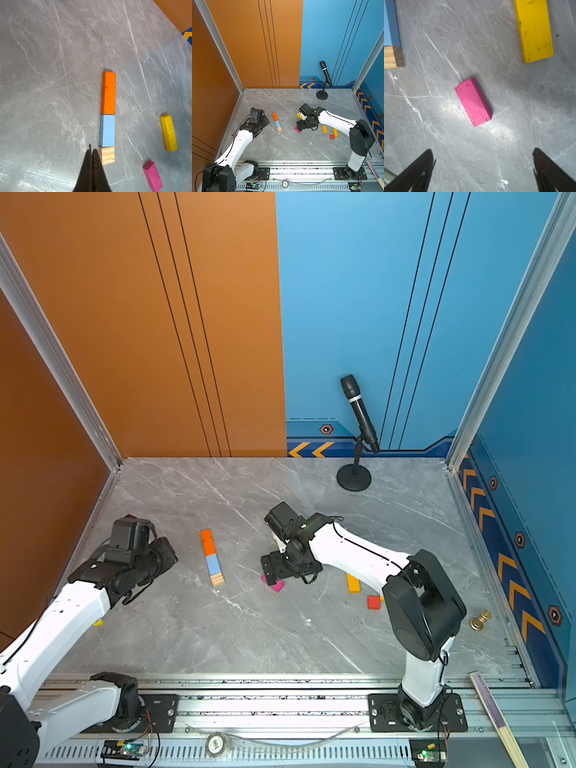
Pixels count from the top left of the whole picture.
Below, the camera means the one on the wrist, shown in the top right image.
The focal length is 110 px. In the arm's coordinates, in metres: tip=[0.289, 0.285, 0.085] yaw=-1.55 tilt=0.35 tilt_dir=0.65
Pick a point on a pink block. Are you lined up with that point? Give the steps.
Pink block: pixel (473, 102)
Where the gripper would land: (493, 120)
Offset right in the image ≈ -0.026 m
Offset up in the image ≈ 0.030 m
Image right, in the arm's axes = (cos(yaw), sin(yaw)) = (cos(-1.55), sin(-1.55)) = (0.021, -1.000)
Image up, in the arm's axes = (-sin(yaw), cos(yaw)) = (1.000, 0.021)
Move = offset right × image right + offset up × image up = -0.026 × (0.021, -1.000) + 0.030 × (1.000, 0.021) = (0.029, 0.027) m
Goal = tip + move = (0.289, 0.285) + (0.029, 0.027) = (0.318, 0.312) m
Length of the move = √(0.029² + 0.027²) = 0.040 m
Lined up (within 0.02 m)? 0.040 ≥ 0.02, so no
